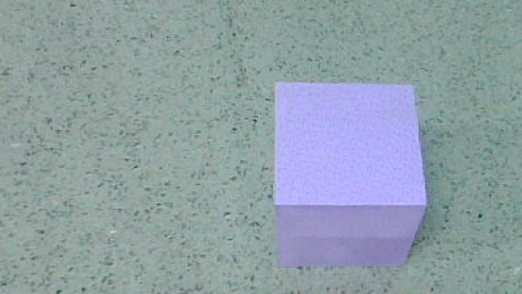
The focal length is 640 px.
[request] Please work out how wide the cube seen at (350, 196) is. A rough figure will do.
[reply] Somewhere near 6 cm.
